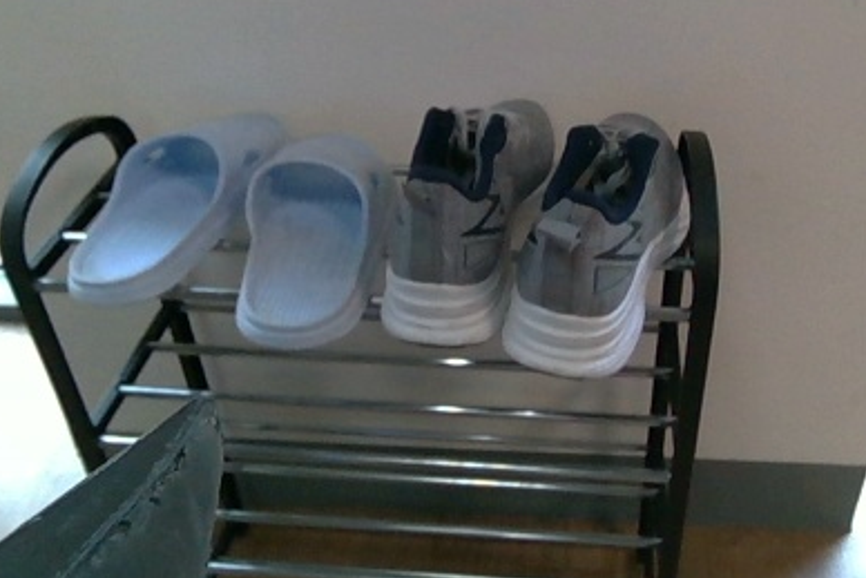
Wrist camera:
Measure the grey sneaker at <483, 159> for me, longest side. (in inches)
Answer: Along its longest axis, the grey sneaker at <483, 159> measures 5.8 in.
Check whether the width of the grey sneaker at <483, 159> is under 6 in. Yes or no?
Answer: Yes
